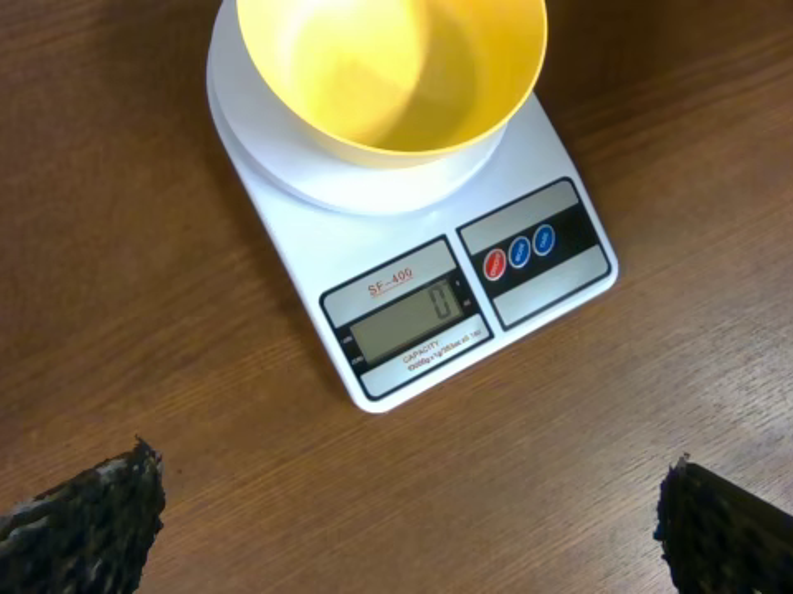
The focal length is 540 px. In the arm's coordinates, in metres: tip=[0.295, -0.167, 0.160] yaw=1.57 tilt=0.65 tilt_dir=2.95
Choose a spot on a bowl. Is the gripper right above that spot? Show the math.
Bowl: at (387, 83)
Where the gripper would land: (369, 428)
Gap right in the image ≈ 0.003 m
Gap up in the image ≈ 0.154 m
Image right, in the arm's axes = (cos(yaw), sin(yaw)) = (cos(1.57), sin(1.57)) = (0.001, 1.000)
Image up, in the arm's axes = (-sin(yaw), cos(yaw)) = (-1.000, 0.001)
Move = gap right * image right + gap up * image up = 0.003 * (0.001, 1.000) + 0.154 * (-1.000, 0.001) = (-0.154, 0.003) m
Goal = tip + move = (0.295, -0.167) + (-0.154, 0.003) = (0.141, -0.164) m
Length of the move = sqrt((-0.154)^2 + 0.003^2) = 0.154 m
Lined up (within 0.02 m)? 0.154 >= 0.02, so no
